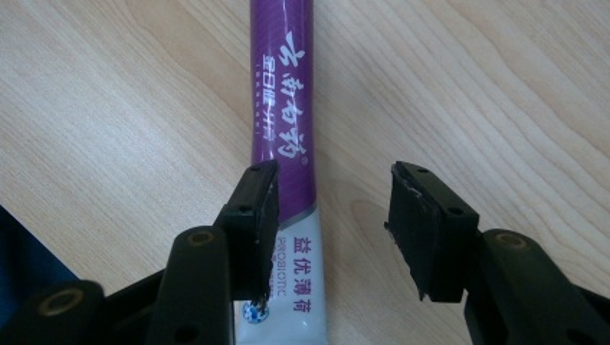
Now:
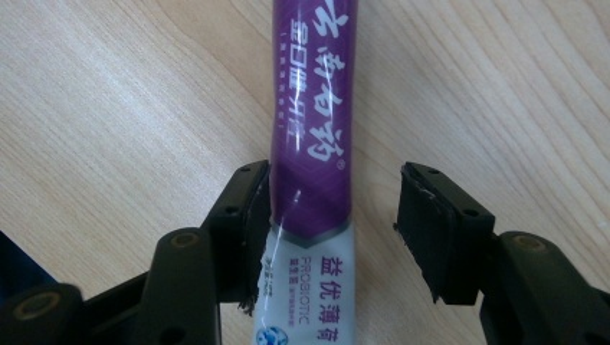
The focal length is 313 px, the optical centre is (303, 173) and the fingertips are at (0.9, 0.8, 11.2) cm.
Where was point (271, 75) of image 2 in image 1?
[250, 97]
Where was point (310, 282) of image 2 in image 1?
[285, 260]
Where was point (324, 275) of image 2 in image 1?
[296, 253]
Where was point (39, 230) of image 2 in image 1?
[60, 228]
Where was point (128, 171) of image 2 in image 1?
[137, 177]
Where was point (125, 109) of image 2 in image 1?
[135, 127]
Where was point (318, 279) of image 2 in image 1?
[292, 257]
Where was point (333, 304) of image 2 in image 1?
[305, 278]
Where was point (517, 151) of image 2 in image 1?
[449, 151]
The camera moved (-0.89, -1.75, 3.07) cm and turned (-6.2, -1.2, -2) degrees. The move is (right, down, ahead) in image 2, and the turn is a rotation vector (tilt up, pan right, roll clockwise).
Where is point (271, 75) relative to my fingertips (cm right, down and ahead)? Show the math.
Same point in image 1: (250, 97)
Lens distortion: small
Without the rotation = (250, 97) rotated by (6.2, 1.2, 2) degrees = (258, 59)
Parallax in y = 59 - 75 = -16 px
Pixels from centre = 59 - 173 = -114 px
Depth = (focal length * move down - pixels from centre * move ahead) / parallax = (313 * (-1.75) - (-114) * 3.07) / (-16) = (-547.75 - (-349.98)) / (-16) = -197.77 / (-16) = 12.4 cm
Right of the camera = (x - centre x) * depth / focal length = (271 - 303) * 12.4 / 313 = -1.3 cm
Down from the camera = (y - centre y) * depth / focal length = (75 - 173) * 12.4 / 313 = -3.9 cm
From the fingertips = (right, down, depth) - fingertips = (-1.3, -3.9, 12.4) - (0.9, 0.8, 11.2) = (-2.2, -4.7, 1.2) cm
Between the fingers? no
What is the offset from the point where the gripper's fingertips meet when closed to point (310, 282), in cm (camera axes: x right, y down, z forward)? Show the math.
Same point in image 1: (285, 260)
Lens distortion: small
Without the rotation = (285, 260) rotated by (6.2, 1.2, 2) degrees = (290, 224)
Parallax in y = 224 - 282 = -58 px
Pixels from centre = 224 - 173 = 51 px
Depth = (focal length * move down - pixels from centre * move ahead) / parallax = (313 * (-1.75) - 51 * 3.07) / (-58) = (-547.75 - 156.57) / (-58) = -704.32 / (-58) = 12.1 cm
Right of the camera = (x - centre x) * depth / focal length = (310 - 303) * 12.1 / 313 = 0.3 cm
Down from the camera = (y - centre y) * depth / focal length = (282 - 173) * 12.1 / 313 = 4.2 cm
From the fingertips = (right, down, depth) - fingertips = (0.3, 4.2, 12.1) - (0.9, 0.8, 11.2) = (-0.6, 3.4, 0.9) cm
Between the fingers? no
